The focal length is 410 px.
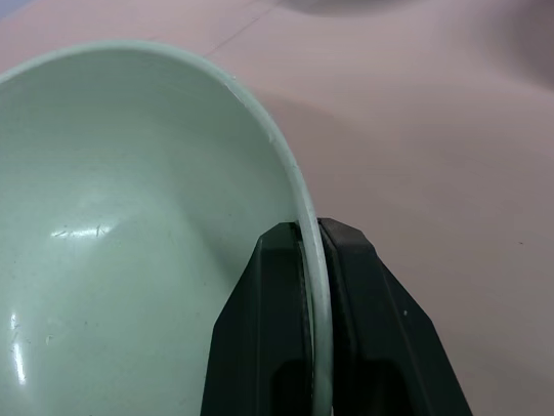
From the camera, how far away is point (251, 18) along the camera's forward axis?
292 mm

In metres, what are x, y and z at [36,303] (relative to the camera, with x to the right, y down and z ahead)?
(-0.082, 0.033, 0.136)

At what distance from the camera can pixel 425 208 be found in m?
0.142

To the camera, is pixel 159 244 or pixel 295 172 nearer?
pixel 295 172

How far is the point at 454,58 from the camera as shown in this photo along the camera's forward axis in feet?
0.617

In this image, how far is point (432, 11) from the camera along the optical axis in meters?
0.219

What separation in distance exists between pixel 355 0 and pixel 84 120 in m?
0.203

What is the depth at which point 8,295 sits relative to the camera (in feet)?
0.444

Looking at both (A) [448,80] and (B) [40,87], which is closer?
(B) [40,87]

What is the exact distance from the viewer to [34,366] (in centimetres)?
13.1

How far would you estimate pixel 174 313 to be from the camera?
12.3cm

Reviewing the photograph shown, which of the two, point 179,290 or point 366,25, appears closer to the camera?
point 179,290

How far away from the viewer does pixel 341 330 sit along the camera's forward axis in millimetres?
63

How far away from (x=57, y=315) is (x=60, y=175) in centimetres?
4.7

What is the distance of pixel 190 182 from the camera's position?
0.124 m

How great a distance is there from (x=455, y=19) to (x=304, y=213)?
0.186m

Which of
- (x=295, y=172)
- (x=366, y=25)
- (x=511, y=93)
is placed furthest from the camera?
(x=366, y=25)

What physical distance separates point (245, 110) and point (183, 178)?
4.9cm

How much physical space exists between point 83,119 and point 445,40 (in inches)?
6.77

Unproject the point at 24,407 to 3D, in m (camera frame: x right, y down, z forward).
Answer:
(-0.080, 0.064, 0.126)

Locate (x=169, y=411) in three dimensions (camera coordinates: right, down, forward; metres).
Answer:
(-0.031, 0.058, 0.115)

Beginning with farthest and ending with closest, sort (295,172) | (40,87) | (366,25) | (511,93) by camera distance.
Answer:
(366,25) > (511,93) > (40,87) > (295,172)
